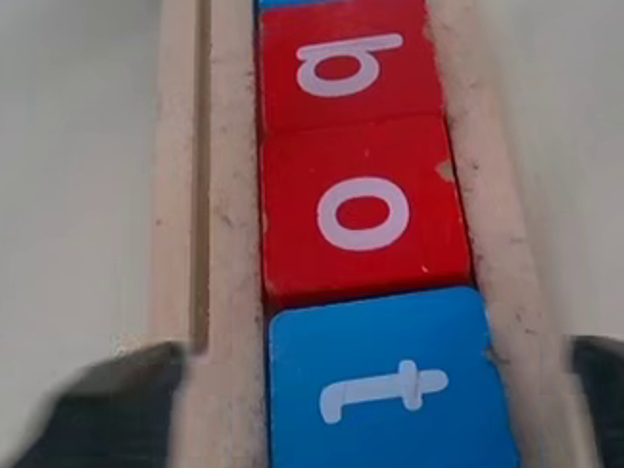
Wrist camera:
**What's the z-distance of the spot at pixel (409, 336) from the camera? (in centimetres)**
Looks like 10.1 cm.

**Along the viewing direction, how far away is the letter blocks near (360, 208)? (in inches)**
4.5 in.

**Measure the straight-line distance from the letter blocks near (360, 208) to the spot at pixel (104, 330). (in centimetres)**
Best guess: 4.9 cm.

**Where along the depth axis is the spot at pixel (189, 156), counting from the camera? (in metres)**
About 0.134 m from the camera.

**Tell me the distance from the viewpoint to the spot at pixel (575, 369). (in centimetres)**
That's 9.5 cm.

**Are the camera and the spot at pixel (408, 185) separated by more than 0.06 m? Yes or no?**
yes

